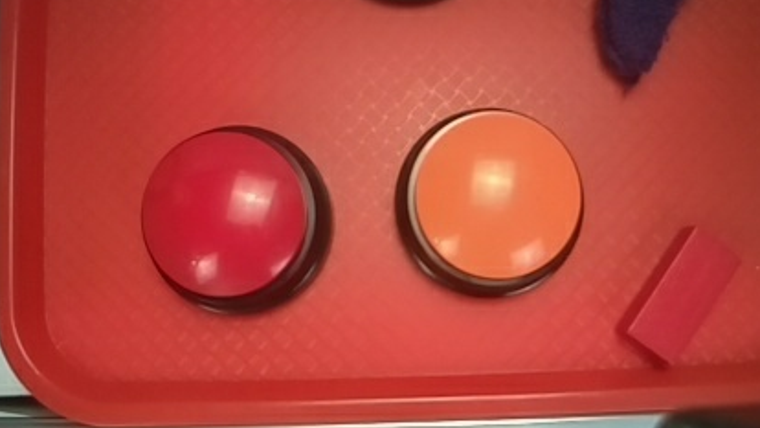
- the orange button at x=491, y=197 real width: 0.077 m
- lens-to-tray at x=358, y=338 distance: 0.292 m
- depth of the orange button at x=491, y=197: 0.262 m
